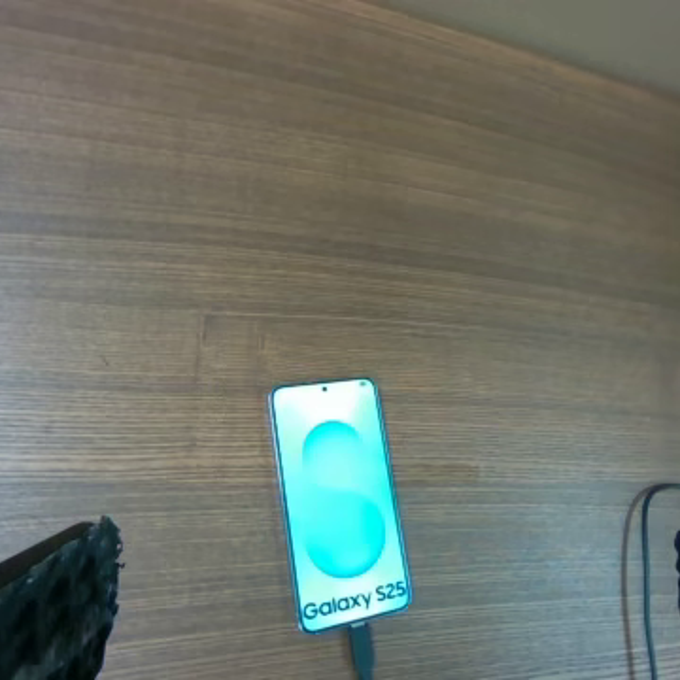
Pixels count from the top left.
Input: Should the end effector go left or right so it's aligned with the phone near (352, 578)?
(A) left
(B) right
Output: (A) left
Input: How far forward of the tool tip is the phone near (352, 578), along the tool axis?
(A) 7.6 in
(B) 12.2 in
Output: (A) 7.6 in
